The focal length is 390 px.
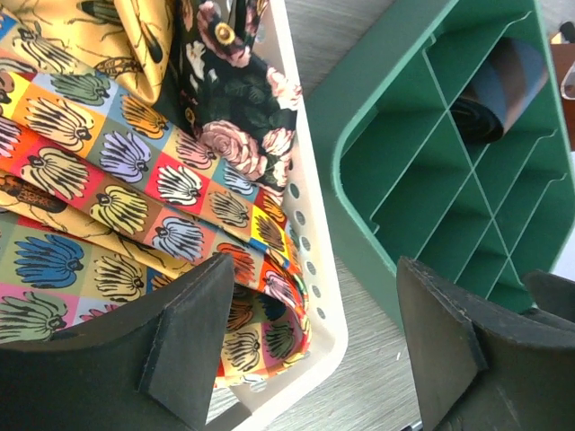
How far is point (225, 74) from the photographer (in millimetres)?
149

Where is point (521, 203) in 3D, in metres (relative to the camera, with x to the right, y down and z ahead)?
(0.238, -0.012, 0.375)

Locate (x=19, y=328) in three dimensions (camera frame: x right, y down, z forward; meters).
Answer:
(-0.078, 0.033, 0.120)

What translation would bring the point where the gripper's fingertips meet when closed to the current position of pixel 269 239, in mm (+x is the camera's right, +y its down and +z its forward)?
(-17, -8, 25)

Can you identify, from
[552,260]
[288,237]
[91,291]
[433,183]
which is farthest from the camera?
[552,260]

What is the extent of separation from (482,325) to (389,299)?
23.5 cm

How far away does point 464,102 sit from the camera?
0.275 metres

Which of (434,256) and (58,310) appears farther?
(434,256)

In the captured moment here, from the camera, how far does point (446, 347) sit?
0.291 feet

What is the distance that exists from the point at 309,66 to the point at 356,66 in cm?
3.9

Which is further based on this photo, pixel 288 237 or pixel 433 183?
pixel 433 183

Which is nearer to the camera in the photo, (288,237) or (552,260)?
(288,237)

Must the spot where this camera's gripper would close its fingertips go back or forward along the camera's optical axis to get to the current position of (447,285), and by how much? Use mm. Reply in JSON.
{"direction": "back", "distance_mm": 44}

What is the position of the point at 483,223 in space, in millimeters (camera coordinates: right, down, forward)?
(169, 7, 321)

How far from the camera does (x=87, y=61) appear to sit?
15.5 centimetres

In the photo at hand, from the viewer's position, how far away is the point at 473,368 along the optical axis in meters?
0.072

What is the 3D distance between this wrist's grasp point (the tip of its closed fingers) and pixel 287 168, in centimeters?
5.4

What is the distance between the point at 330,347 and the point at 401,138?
0.488 ft

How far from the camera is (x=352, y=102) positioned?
20.5 cm

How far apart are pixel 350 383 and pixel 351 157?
0.211m

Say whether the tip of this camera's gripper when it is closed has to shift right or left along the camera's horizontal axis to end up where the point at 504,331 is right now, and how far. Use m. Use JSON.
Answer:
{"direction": "right", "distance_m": 0.031}

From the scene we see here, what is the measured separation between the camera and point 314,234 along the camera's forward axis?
0.646 feet

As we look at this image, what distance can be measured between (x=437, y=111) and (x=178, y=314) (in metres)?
0.232

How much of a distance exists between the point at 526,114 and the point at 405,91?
0.157 meters

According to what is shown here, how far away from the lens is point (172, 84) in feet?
0.560

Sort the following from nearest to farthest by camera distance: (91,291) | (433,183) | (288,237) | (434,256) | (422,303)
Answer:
(422,303) < (91,291) < (288,237) < (433,183) < (434,256)

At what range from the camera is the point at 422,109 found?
27.3 centimetres
